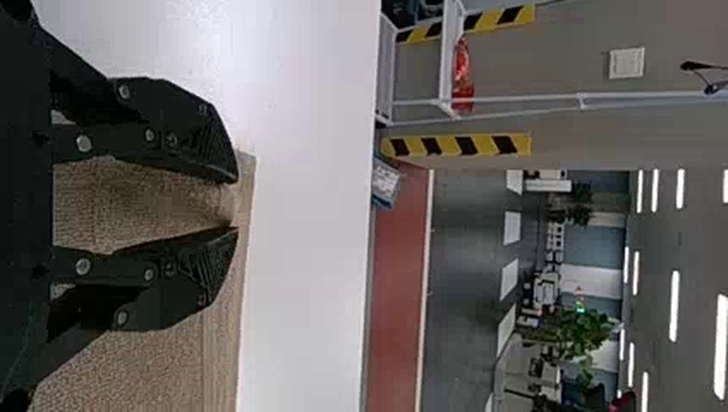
Between the spot at column 552, row 69 and the spot at column 562, row 242, which is at greater depth?
A. the spot at column 562, row 242
B. the spot at column 552, row 69
A.
Who's closer to the camera, the spot at column 481, row 203 or the spot at column 521, row 344?
A. the spot at column 521, row 344
B. the spot at column 481, row 203
B.
Of the spot at column 438, row 220 and the spot at column 469, row 323, which one is farther from the camera?
A. the spot at column 469, row 323
B. the spot at column 438, row 220
A.
Let me check the distance from the spot at column 469, row 323 to the spot at column 481, row 203.
A. 10.3 feet
B. 2.2 feet
C. 22.5 feet
D. 4.7 feet
D.
Estimate the camera's range to the spot at column 680, row 302.
A. 5.2 feet
B. 40.1 feet
C. 10.3 feet
D. 20.3 feet
D.
How far are the spot at column 521, row 344 and the spot at column 438, row 220 from each other?
A. 3.0 feet
B. 19.0 feet
C. 10.3 feet
D. 5.6 feet
B.
How far would I have to move to get from the spot at column 680, row 302 to the spot at column 562, row 242 in a straight line?
A. 23.9 feet
B. 46.9 feet
A.
